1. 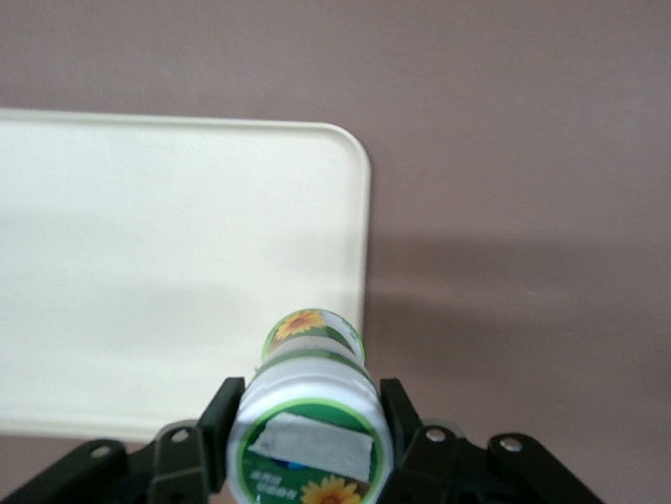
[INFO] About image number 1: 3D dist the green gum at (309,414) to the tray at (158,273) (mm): 247
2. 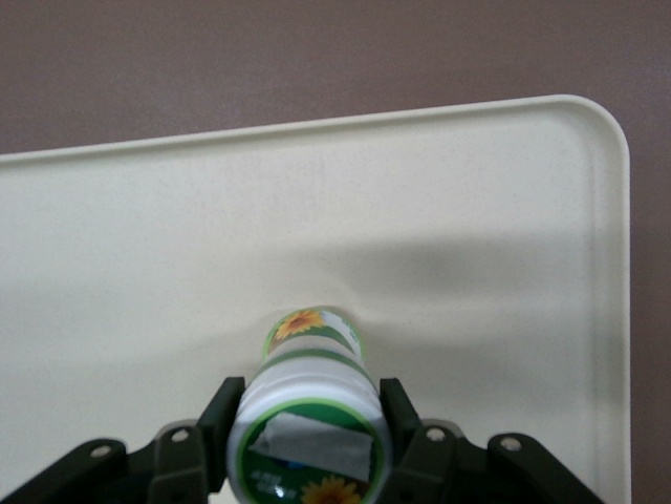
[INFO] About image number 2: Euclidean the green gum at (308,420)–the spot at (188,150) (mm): 150
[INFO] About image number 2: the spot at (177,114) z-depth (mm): 206
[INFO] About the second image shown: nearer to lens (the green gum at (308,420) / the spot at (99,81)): green gum at (308,420)
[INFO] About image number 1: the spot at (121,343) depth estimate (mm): 340
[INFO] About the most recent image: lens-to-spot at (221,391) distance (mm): 133
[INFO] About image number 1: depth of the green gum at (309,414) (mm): 124
